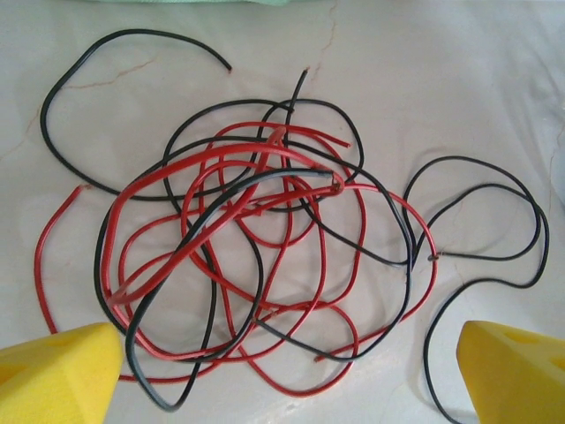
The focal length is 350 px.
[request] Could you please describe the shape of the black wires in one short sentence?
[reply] They are long and thin, and curve into loose, uneven loops.
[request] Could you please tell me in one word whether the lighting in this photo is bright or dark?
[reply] Bright
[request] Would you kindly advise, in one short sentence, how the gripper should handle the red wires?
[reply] Grip a loose part and lift it slowly, so that the tangle doesn't pull tighter.
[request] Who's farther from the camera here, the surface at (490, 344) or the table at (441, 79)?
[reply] The table at (441, 79).
